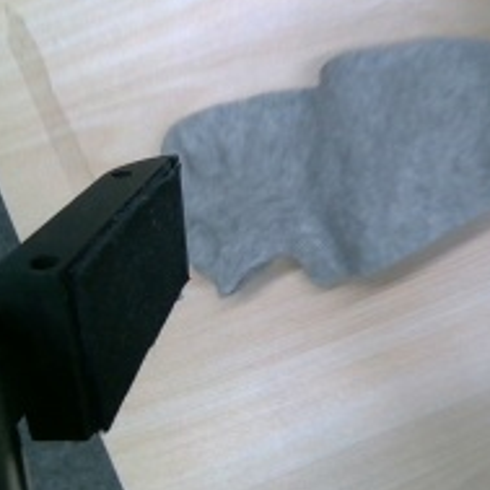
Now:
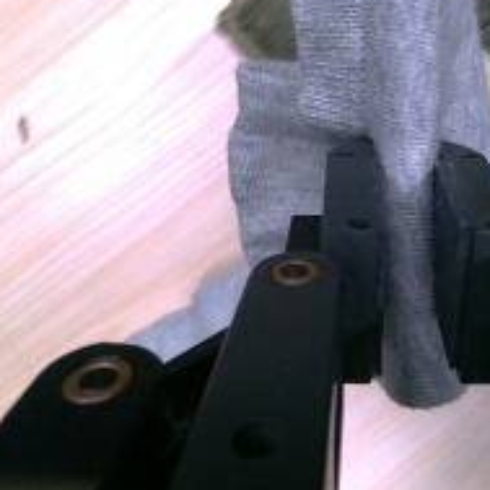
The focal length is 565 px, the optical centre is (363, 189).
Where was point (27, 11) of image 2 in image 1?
out of view
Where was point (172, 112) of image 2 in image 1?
out of view
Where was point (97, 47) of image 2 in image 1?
out of view
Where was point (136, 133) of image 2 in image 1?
out of view
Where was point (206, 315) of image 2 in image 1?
[333, 98]
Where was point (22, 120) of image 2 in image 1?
out of view
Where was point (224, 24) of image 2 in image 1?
out of view
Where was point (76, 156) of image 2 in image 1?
out of view
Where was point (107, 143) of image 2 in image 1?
out of view
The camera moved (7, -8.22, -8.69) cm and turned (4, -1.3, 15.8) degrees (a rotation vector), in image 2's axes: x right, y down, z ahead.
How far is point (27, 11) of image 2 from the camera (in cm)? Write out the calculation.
Same point in image 1: out of view, so can't triangulate
Depth by eye ~ 32.4 cm
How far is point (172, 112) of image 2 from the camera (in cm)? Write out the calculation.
Same point in image 1: out of view, so can't triangulate
Depth by eye ~ 31.9 cm
